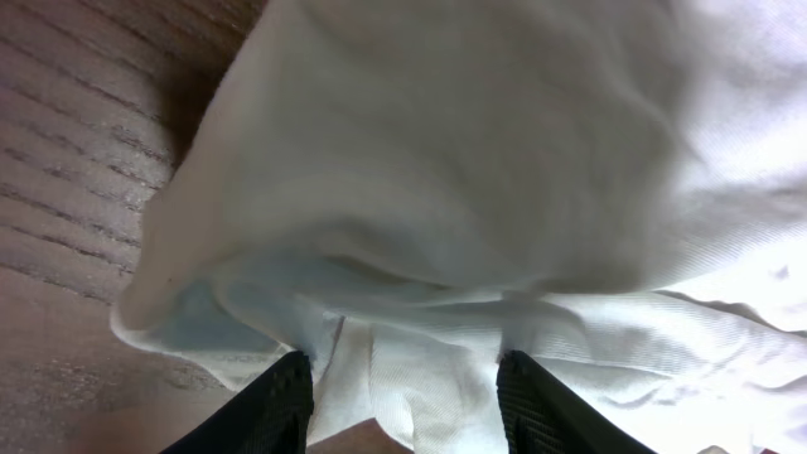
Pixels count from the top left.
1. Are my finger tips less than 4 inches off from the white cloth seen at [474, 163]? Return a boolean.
True
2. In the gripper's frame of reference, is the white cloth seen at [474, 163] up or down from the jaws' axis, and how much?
Up by 1.8 inches
